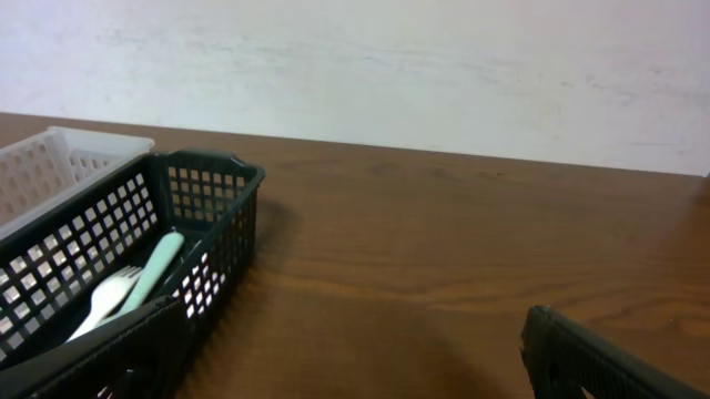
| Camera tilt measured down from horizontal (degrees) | 32 |
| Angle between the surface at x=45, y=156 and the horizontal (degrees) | 82 |
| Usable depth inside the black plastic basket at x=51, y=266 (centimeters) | 8.3 |
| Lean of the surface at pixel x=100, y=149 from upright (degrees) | 9 |
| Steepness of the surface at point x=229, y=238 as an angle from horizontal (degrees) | 80 |
